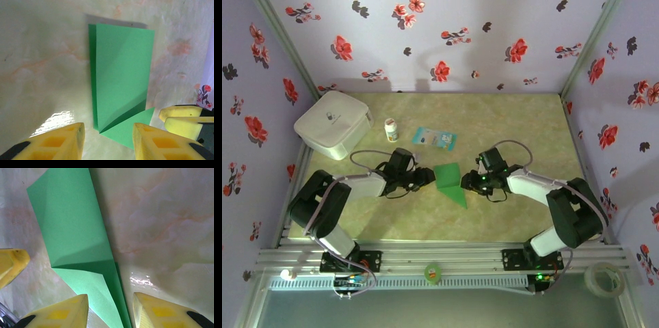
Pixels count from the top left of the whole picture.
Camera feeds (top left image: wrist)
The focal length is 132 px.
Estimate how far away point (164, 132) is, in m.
0.075
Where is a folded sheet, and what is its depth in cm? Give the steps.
Pixel: (120, 73)
Opposite edges: (121, 143), (121, 26)
Apparent size = 143 − 26 = 117 px
Actual size ≈ 13.5 cm
Depth = focal length × actual size ÷ apparent size = 132 × 13.5 ÷ 117 = 15.2 cm
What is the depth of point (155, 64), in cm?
21.1
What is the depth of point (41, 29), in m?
0.085
